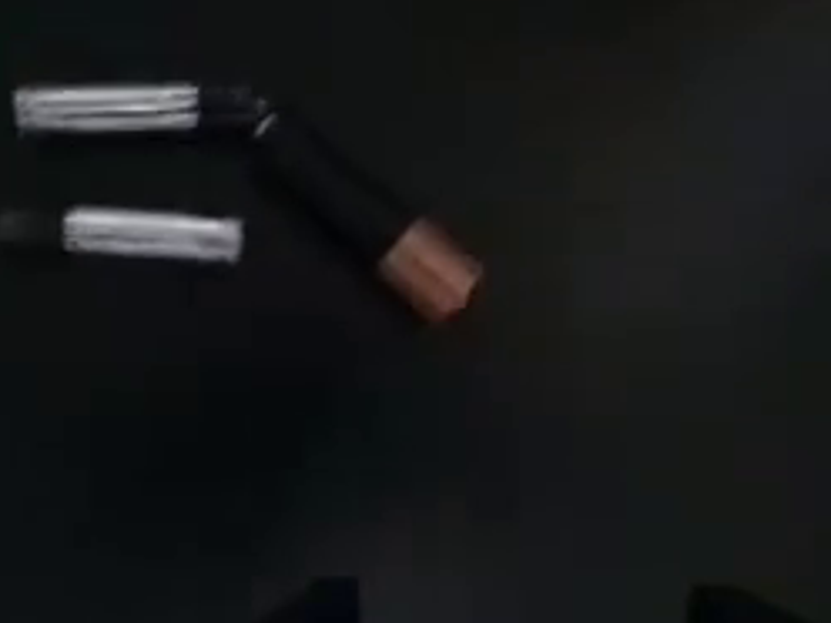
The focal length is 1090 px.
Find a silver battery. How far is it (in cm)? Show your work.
Position in the image: (102, 229)
Edges: (64, 228), (241, 242)
Size in pixels = sqrt((241 - 64)^2 + (242 - 228)^2) = 178 px
True size: about 3.2 cm
Distance from the camera = focal length * true size / size in pixels = 1090 * 3.2 / 178 = 19.6 cm
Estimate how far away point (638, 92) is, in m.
0.216
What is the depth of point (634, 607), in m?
0.225
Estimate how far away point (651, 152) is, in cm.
21.8
